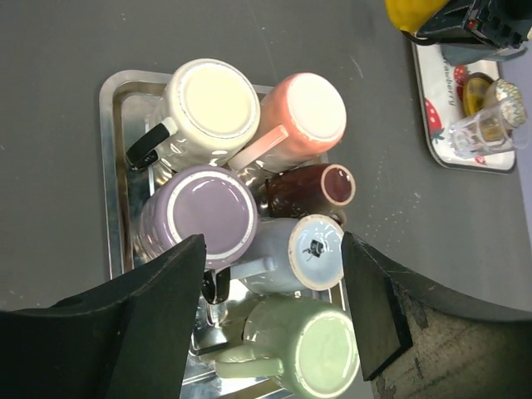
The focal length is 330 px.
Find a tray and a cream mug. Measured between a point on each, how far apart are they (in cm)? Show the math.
Tray: at (130, 95), depth ≈ 32.5 cm
Cream mug: at (205, 116), depth ≈ 26.6 cm
Difference across the image ≈ 9.6 cm
Depth difference = 32.5 − 26.6 = 5.9 cm
Distance = √(difference across the image² + depth difference²) = √(9.6² + 5.9²) = 11.3 cm
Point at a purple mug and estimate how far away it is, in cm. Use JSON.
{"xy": [205, 201], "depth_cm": 25.3}
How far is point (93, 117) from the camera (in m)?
0.306
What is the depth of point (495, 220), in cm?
59.4
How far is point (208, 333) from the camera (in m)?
0.321
